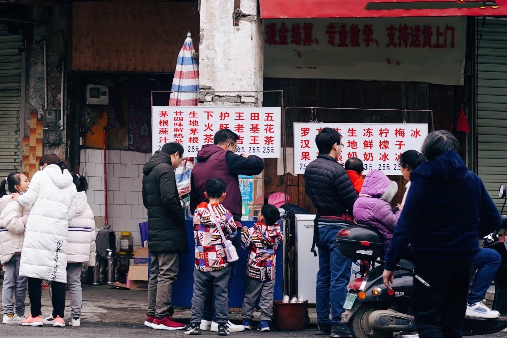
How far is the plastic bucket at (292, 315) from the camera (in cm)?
1118.8
